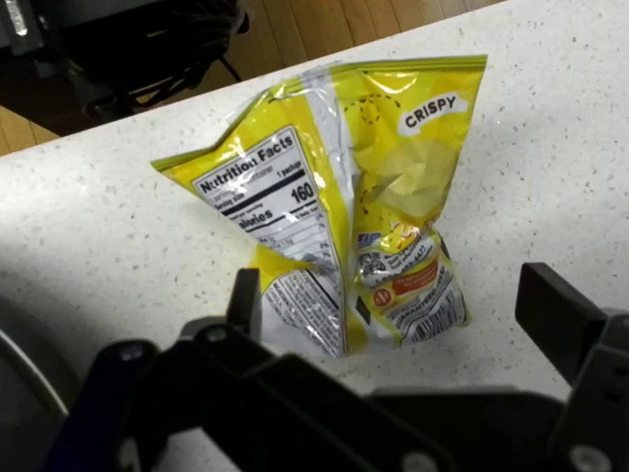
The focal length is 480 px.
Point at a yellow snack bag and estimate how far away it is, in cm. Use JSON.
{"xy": [344, 217], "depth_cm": 16.9}
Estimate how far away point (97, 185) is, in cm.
23.9
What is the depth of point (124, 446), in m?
0.080
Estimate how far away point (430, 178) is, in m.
0.177
